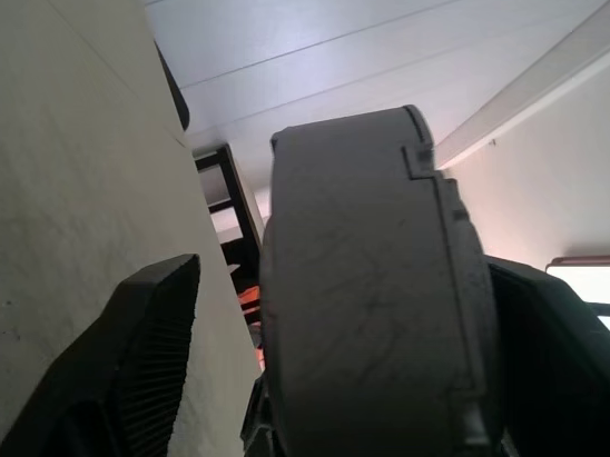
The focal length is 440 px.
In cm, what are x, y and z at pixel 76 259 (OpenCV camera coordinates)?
(-10.8, 1.5, 20.1)

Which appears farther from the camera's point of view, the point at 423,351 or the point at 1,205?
the point at 1,205

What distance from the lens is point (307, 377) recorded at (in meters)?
0.06

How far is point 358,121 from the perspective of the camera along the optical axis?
0.295 ft

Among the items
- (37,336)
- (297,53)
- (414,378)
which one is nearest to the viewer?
(414,378)

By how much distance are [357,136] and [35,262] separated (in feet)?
0.47

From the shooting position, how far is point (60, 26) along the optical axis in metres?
0.28

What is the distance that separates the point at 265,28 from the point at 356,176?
956 millimetres

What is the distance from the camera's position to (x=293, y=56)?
1.03 meters

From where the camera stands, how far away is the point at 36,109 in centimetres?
21.1

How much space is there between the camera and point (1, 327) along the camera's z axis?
0.437 ft

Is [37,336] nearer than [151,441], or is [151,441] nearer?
[151,441]

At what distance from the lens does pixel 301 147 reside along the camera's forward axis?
89 millimetres

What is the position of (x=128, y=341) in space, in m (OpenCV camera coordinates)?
(-0.026, 0.017, 0.063)

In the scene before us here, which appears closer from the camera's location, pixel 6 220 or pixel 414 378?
pixel 414 378

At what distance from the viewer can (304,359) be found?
65 mm

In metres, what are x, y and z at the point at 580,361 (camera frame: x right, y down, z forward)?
(0.039, 0.019, 0.062)

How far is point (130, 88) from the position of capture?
41.2cm

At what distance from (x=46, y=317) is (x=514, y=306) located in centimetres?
15.9

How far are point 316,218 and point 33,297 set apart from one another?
0.435 feet

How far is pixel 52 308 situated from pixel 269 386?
13.9 centimetres

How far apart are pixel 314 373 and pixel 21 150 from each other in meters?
0.18

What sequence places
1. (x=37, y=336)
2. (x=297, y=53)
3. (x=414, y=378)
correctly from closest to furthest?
1. (x=414, y=378)
2. (x=37, y=336)
3. (x=297, y=53)
